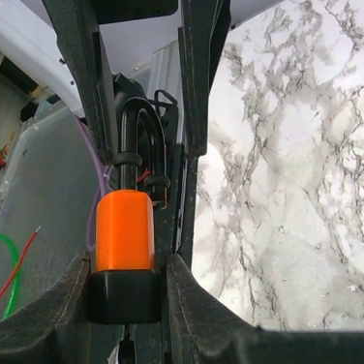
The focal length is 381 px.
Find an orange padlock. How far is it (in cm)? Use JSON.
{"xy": [125, 231], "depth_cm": 11.8}
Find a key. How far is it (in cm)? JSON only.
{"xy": [126, 359], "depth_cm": 11.9}
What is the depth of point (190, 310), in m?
0.088
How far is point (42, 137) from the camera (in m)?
0.933
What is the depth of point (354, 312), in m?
0.329
